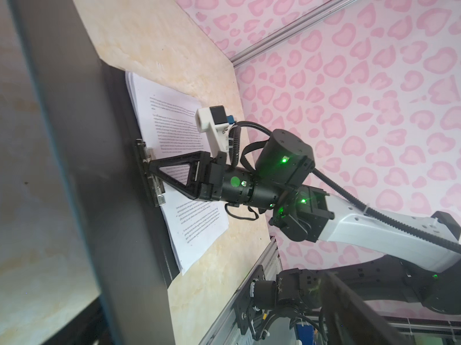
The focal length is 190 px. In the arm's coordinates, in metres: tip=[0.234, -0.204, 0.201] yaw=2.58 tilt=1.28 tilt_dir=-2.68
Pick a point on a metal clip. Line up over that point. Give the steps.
Metal clip: at (152, 176)
Where the gripper would land: (44, 285)
Offset right in the picture ≈ 0.074 m
Offset up in the picture ≈ 0.130 m
Picture right, in the arm's axes = (cos(yaw), sin(yaw)) = (cos(2.58), sin(2.58)) = (-0.846, 0.533)
Picture up, in the arm's axes = (-sin(yaw), cos(yaw)) = (-0.533, -0.846)
Move = offset right × picture right + offset up × picture up = 0.074 × (-0.846, 0.533) + 0.130 × (-0.533, -0.846) = (-0.132, -0.071) m
Goal = tip + move = (0.234, -0.204) + (-0.132, -0.071) = (0.102, -0.275) m
Distance to move = √((-0.132)² + (-0.071)²) = 0.150 m
Already lined up (within 0.02 m)? 0.150 ≥ 0.02, so no
